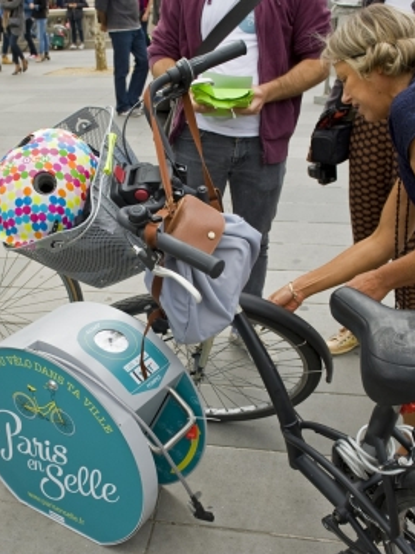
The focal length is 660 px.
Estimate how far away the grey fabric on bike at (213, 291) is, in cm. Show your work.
Endpoints: (226, 212), (182, 344)
True span ≈ 35.2 cm
Span in the image = √((226 − 182)² + (344 − 212)²) = 139 px
Depth = focal length × true span / span in the image = 660 × 35.2 / 139 = 167.1 cm
